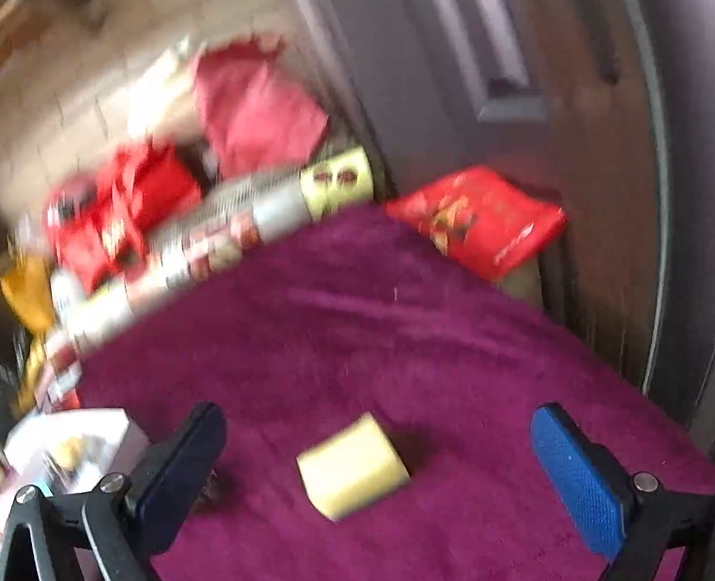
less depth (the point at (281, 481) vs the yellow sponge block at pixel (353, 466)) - The yellow sponge block at pixel (353, 466)
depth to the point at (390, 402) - 266 mm
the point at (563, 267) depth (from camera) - 608 mm
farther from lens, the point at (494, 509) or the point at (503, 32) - The point at (503, 32)
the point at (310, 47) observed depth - 771 mm
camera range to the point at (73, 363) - 613 mm
